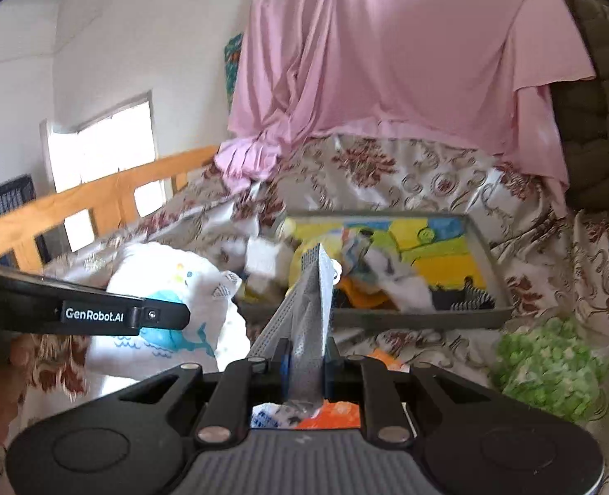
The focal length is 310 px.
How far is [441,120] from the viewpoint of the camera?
0.861 m

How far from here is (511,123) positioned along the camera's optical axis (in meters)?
0.714

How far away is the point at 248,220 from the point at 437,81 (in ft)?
2.568

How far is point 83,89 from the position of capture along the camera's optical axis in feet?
4.784

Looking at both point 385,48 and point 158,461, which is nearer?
point 158,461

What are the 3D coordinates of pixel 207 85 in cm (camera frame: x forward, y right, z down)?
(120.4, -43.5, -74.5)

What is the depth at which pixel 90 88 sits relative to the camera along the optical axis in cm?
143.3

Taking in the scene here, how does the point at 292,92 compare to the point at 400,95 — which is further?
the point at 292,92

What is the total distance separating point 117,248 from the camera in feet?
1.385

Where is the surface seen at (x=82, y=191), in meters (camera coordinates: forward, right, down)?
(0.460, -0.416, -0.115)

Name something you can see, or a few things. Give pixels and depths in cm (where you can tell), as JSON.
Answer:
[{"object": "window", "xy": [103, 150]}, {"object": "wooden bed rail", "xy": [95, 208], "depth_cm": 49.6}, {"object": "sock-filled tray", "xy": [487, 253], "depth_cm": 41.6}, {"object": "pink garment", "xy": [404, 68], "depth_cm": 85.1}, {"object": "floral bedspread", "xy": [445, 179], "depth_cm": 59.5}]

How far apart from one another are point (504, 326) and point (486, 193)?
0.325 meters

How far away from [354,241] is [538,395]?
0.299 m

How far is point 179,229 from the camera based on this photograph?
0.512 metres

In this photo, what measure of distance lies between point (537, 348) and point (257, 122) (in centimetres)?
111.5

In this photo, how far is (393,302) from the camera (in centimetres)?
35.8

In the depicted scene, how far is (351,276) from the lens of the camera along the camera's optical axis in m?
0.376

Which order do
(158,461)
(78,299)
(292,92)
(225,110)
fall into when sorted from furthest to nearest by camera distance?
(225,110) > (292,92) > (78,299) > (158,461)
